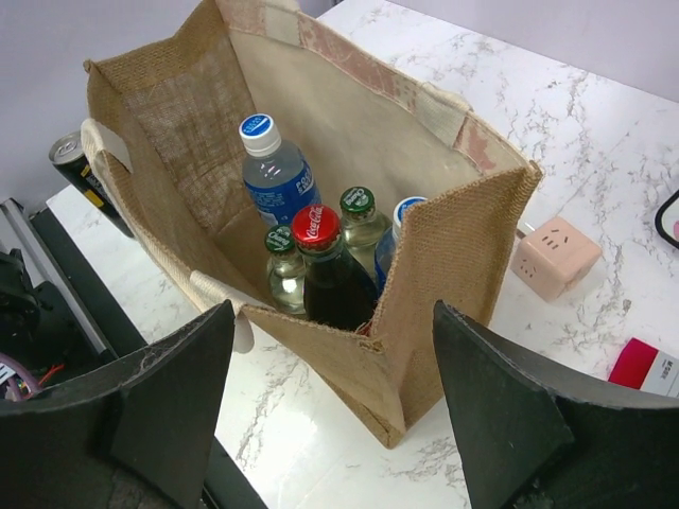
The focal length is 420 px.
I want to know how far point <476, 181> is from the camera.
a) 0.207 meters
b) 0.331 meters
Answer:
a
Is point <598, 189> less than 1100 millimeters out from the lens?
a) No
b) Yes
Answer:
b
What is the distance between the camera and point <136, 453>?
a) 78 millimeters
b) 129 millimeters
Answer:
a
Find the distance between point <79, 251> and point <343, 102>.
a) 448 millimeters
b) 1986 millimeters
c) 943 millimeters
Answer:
a
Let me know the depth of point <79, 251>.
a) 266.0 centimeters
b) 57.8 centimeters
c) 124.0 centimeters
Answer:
b
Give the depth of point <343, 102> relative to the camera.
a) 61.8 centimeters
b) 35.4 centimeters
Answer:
b
